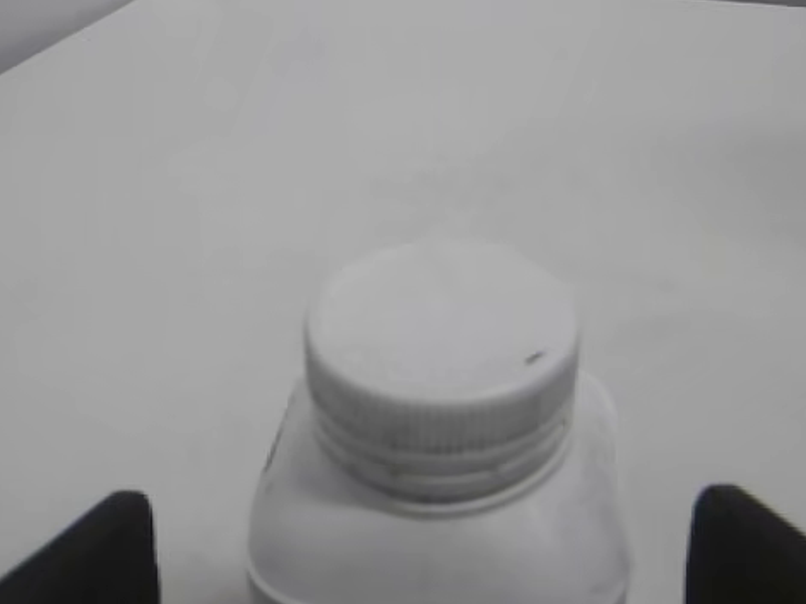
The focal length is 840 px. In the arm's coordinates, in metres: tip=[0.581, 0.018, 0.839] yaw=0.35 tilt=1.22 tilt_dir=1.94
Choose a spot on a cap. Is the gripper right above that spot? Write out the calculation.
Cap: at (438, 361)
Going straight down, the gripper lands at: (422, 550)
Gap right in the image ≈ 0.003 m
Gap up in the image ≈ 0.012 m
Image right, in the arm's axes = (cos(yaw), sin(yaw)) = (cos(0.35), sin(0.35)) = (0.939, 0.343)
Image up, in the arm's axes = (-sin(yaw), cos(yaw)) = (-0.343, 0.939)
Move = gap right × image right + gap up × image up = 0.003 × (0.939, 0.343) + 0.012 × (-0.343, 0.939) = (-0.001, 0.012) m
Target = tip + move = (0.581, 0.018) + (-0.001, 0.012) = (0.580, 0.030) m
Length of the move = √((-0.001)² + 0.012²) = 0.012 m
Lined up (within 0.02 m)? 0.012 < 0.02, so yes
